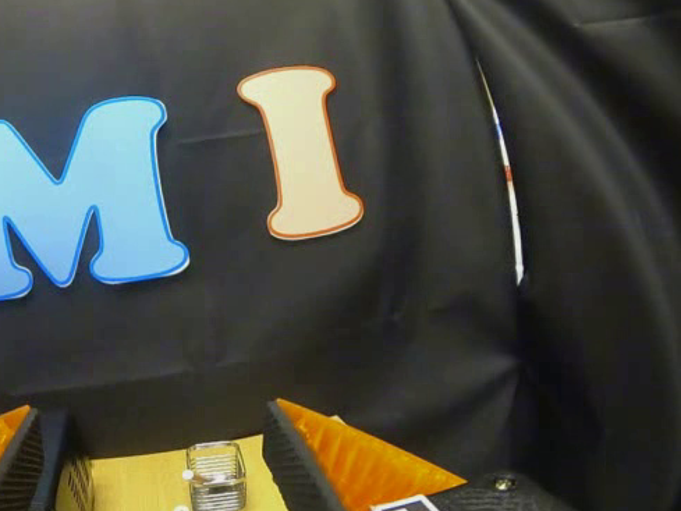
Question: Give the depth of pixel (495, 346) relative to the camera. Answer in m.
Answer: About 0.857m

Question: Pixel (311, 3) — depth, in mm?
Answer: About 670mm

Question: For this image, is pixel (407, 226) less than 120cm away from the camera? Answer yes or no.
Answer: Yes

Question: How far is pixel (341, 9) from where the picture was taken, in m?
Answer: About 0.697m

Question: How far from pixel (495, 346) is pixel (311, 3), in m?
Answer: About 0.786m

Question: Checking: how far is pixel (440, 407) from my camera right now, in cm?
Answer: About 83.5cm

